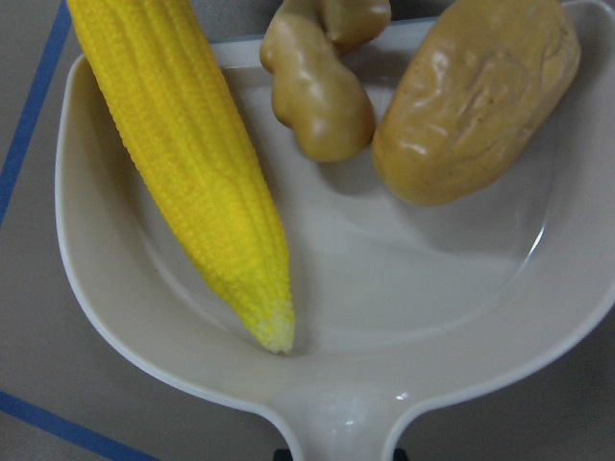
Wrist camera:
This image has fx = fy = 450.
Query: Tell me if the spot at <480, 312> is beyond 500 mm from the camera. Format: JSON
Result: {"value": false}
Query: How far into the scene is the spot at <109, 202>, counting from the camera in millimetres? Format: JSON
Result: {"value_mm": 208}
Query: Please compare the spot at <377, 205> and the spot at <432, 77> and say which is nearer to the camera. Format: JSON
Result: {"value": "spot at <432, 77>"}
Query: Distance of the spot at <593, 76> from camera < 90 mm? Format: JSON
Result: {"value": false}
